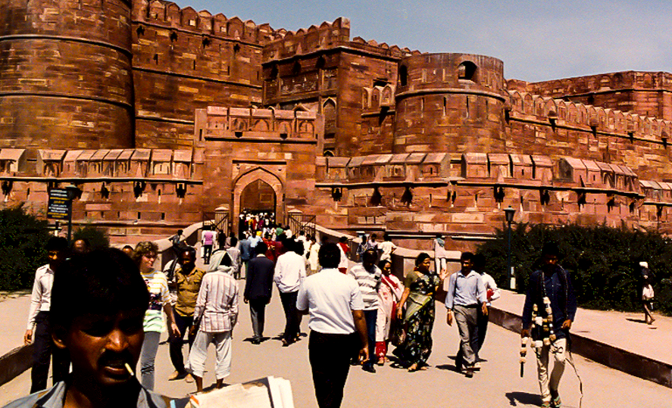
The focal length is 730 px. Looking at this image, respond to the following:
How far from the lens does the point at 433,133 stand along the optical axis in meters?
21.8

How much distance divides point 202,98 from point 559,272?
24.9m

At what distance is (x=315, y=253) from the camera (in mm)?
12767

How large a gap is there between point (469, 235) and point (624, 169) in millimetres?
6387

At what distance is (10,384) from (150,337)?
2159 millimetres

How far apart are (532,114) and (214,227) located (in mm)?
12383

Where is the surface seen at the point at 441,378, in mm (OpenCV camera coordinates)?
(969, 1607, 6735)

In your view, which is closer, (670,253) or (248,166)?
(670,253)

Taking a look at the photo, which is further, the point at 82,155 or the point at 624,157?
the point at 624,157

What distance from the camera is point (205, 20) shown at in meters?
29.2

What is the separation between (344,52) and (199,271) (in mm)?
20916

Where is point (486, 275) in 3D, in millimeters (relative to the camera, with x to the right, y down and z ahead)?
(1487, 709, 7179)

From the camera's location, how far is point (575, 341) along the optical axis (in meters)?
8.68

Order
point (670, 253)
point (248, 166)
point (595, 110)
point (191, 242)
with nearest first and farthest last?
point (670, 253) → point (191, 242) → point (248, 166) → point (595, 110)

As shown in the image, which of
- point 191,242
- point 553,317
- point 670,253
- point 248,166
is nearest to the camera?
point 553,317

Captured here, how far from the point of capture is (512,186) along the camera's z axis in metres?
19.5

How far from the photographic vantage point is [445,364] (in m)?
7.46

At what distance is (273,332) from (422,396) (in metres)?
3.64

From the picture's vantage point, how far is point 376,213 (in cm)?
2042

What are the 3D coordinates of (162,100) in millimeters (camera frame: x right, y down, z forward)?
(-6553, -3939, 28177)

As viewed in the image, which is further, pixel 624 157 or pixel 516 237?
pixel 624 157

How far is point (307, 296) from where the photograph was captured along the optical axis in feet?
16.5

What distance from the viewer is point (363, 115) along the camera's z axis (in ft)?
84.5
